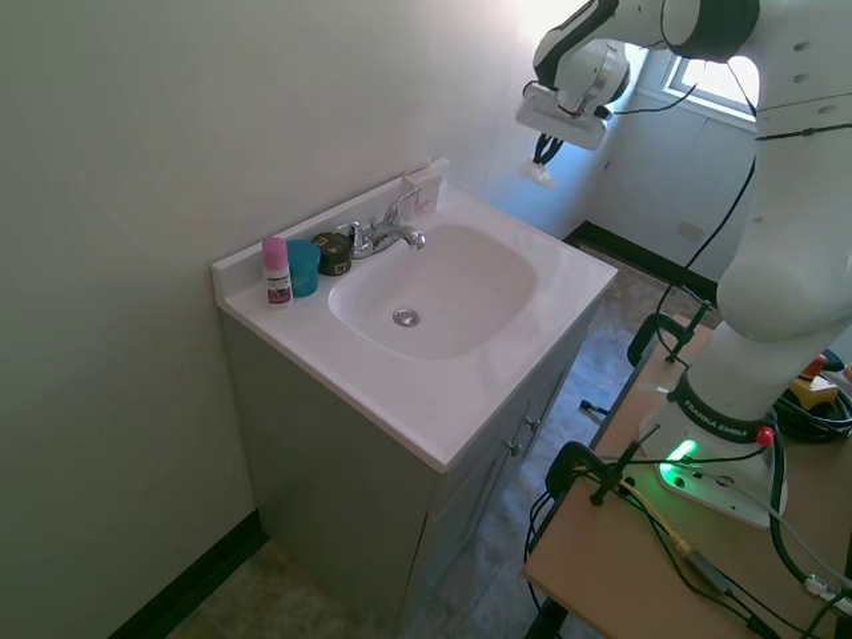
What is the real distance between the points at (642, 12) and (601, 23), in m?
0.07
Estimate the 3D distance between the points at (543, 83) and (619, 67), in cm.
13.4
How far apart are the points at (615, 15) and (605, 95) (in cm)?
19.9
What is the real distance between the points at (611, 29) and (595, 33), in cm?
3.0
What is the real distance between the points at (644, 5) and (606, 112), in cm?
35.3
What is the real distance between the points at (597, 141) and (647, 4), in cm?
41.8
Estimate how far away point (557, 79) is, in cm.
94.1
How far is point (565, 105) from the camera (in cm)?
107.2
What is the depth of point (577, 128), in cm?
112.6
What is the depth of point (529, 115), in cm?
112.1
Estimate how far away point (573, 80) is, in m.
0.94
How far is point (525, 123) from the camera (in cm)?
113.4
